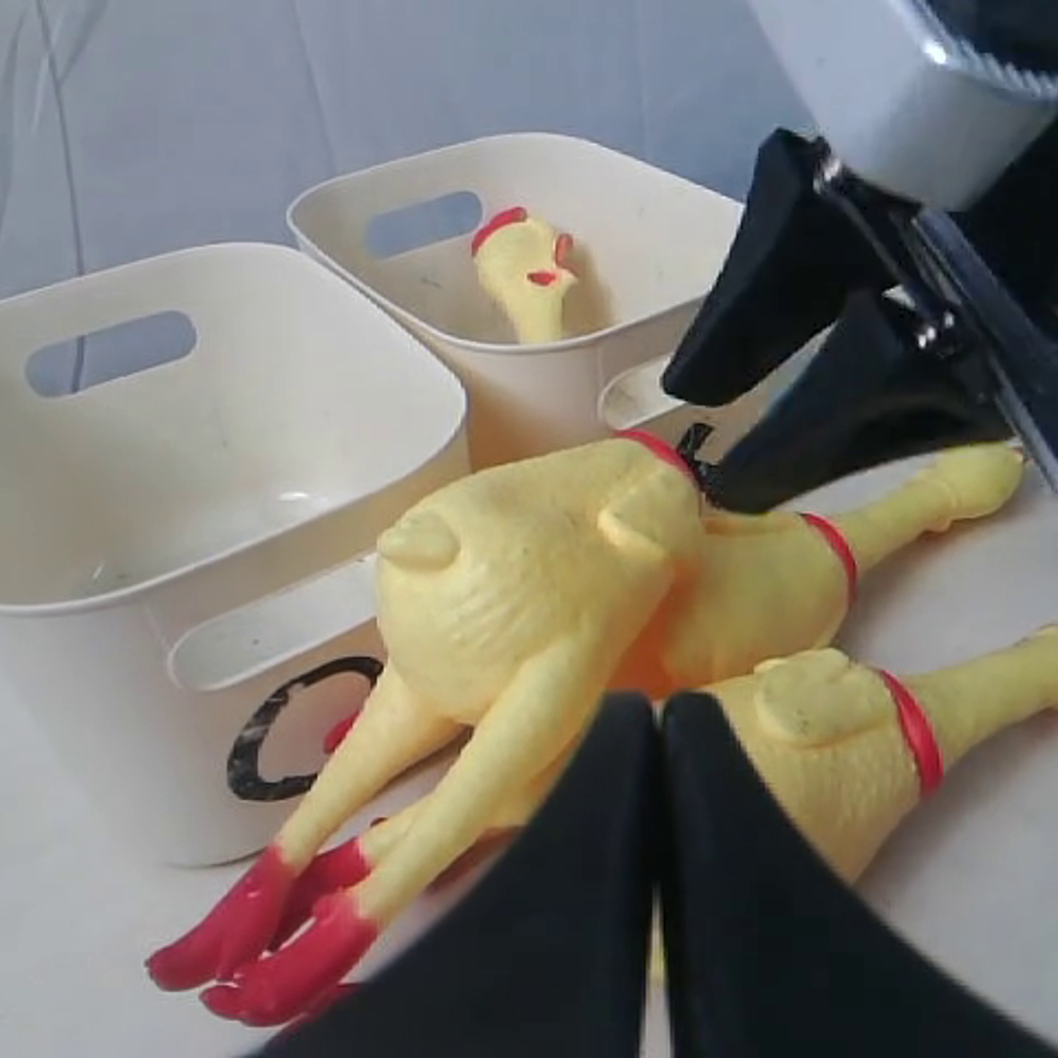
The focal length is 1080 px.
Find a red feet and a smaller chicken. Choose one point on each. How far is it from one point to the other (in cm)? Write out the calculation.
Red feet: at (234, 935), depth ≈ 29.7 cm
Smaller chicken: at (516, 252), depth ≈ 63.2 cm
Difference in the image plane ≈ 25.9 cm
Depth difference = 63.2 - 29.7 = 33.5 cm
Total distance = sqrt(difference in the image plane^2 + depth difference^2) = sqrt(25.9^2 + 33.5^2) = 42.3 cm
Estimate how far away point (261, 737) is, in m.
0.375
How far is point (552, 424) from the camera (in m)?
0.454
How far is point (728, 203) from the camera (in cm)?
53.7
